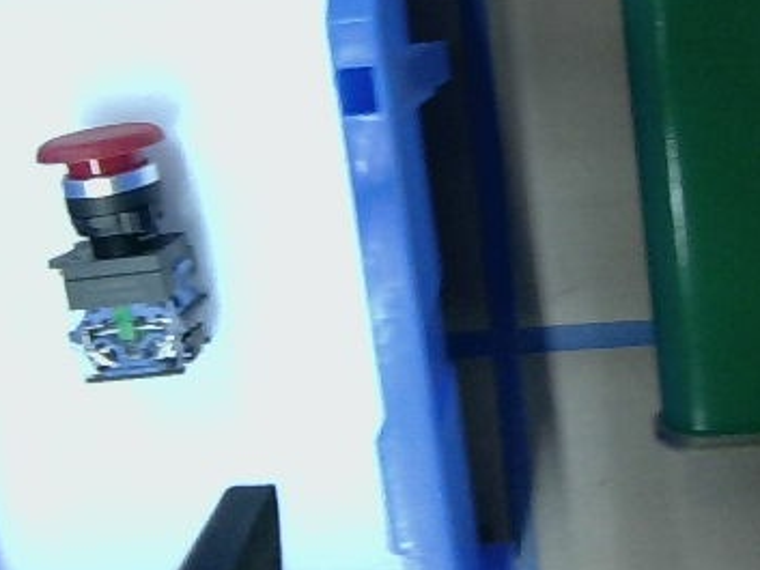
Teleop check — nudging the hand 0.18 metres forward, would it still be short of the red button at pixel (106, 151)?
No.
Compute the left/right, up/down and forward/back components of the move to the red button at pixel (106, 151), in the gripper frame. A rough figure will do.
Left 0.14 metres, up 0.04 metres, forward 0.14 metres.
